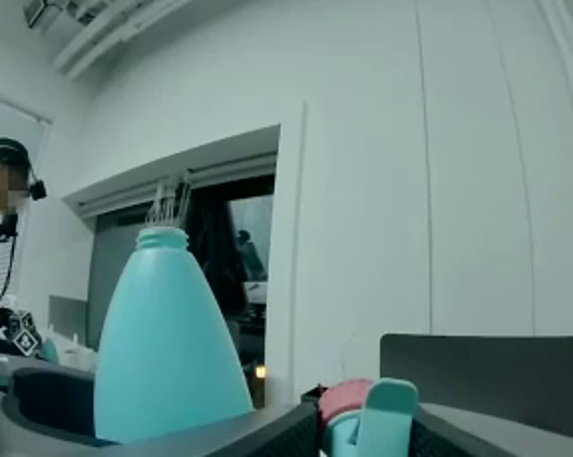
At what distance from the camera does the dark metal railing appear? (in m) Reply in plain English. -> There isn't a dark metal railing in this view.
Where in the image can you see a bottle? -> (170, 344)
